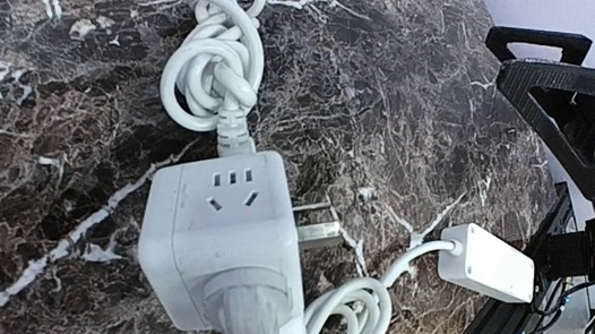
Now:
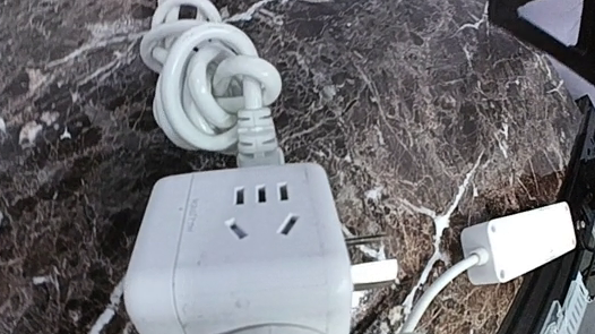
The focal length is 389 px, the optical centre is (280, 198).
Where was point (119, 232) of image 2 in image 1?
[136, 143]
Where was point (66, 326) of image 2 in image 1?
[56, 213]
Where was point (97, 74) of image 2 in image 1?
[159, 2]
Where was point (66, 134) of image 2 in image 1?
[115, 41]
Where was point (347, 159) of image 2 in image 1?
[351, 153]
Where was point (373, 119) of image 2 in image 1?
[380, 129]
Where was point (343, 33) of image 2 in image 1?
[373, 49]
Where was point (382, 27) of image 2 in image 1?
[407, 57]
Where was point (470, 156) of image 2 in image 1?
[452, 192]
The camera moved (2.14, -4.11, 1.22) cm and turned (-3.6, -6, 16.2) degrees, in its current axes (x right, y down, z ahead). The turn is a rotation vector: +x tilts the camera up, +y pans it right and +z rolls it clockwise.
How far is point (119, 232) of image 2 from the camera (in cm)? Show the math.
Same point in image 1: (136, 143)
Lens distortion: too large to triangulate
Depth by eye ≈ 19.6 cm
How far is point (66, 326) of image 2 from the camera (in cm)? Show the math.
Same point in image 1: (56, 213)
Lens distortion: too large to triangulate
Depth by eye ≈ 17.2 cm
